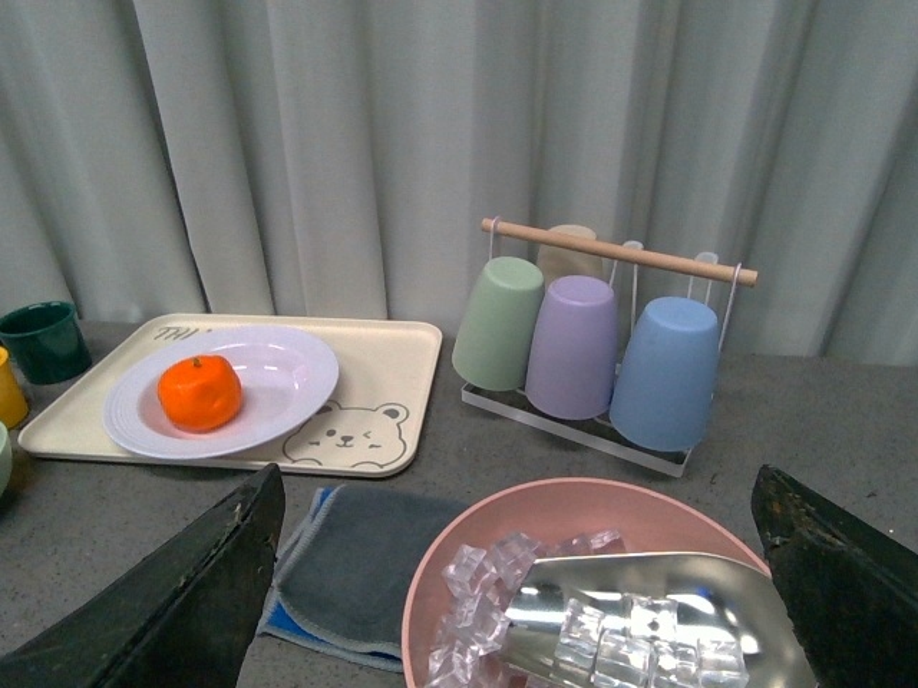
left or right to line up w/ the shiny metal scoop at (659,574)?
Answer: right
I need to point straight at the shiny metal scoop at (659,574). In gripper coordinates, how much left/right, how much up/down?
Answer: Shift 98 millimetres right and 184 millimetres down.
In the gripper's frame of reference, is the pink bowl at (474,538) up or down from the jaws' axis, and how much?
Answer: It's 197 millimetres down in the gripper's frame.
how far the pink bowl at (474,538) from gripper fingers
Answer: approx 255 millimetres
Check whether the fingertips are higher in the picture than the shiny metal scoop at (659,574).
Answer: Yes.
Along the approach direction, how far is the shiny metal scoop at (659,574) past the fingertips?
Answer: Something like 126 millimetres.
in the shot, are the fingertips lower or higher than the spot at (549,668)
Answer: The fingertips are higher in the shot.
